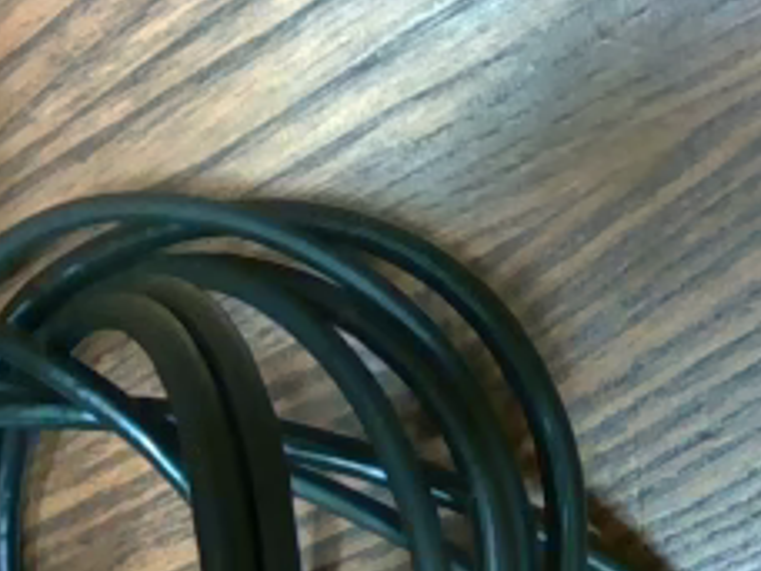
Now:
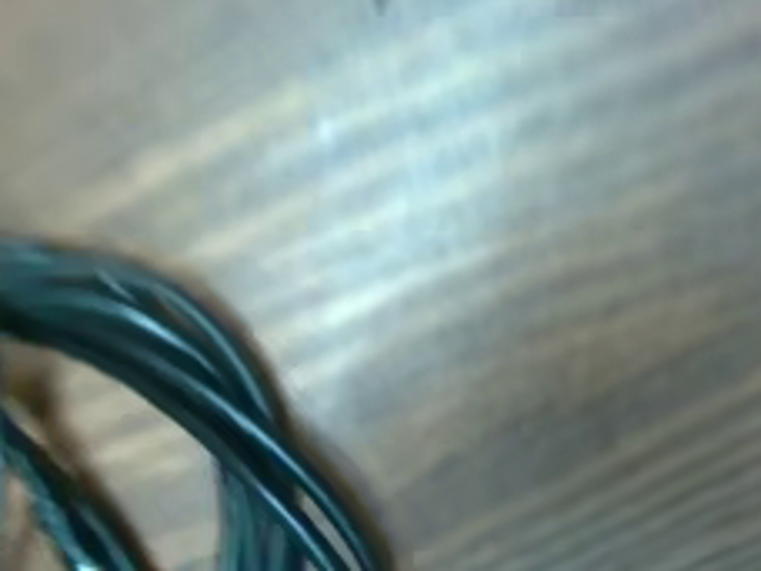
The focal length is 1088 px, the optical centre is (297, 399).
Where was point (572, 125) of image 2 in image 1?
out of view
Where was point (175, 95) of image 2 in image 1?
out of view
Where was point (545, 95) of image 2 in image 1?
out of view
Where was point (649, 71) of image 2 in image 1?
out of view
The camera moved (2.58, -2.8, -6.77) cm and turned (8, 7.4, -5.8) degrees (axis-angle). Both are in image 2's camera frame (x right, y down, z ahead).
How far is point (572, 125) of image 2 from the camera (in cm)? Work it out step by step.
Match in image 1: out of view, so can't triangulate
Depth ≈ 18.6 cm
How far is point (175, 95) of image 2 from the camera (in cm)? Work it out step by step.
Match in image 1: out of view, so can't triangulate
Depth ≈ 20.1 cm
